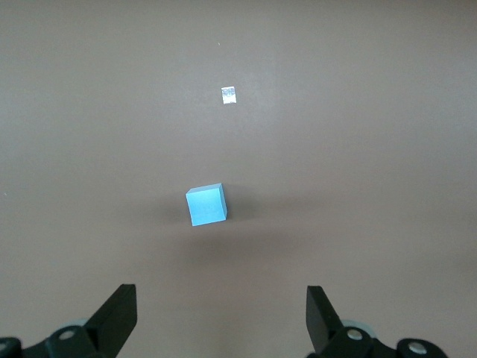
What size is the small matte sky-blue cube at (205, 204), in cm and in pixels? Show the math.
Physical size ≈ 6.5 cm
Endpoints: (189, 208), (225, 201)
Size in the image = √((225 − 189)² + (208 − 201)²) = 37 px
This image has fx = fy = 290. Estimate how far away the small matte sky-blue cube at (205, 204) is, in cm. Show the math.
Depth = focal length × physical size / size in the image = 290 × 6.5 / 37 = 50.9 cm
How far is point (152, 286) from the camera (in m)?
0.59
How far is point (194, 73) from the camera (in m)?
0.53
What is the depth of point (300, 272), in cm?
59.3
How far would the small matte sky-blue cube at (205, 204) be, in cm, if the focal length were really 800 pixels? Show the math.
Depth = focal length × physical size / size in the image = 800 × 6.5 / 37 = 140.5 cm
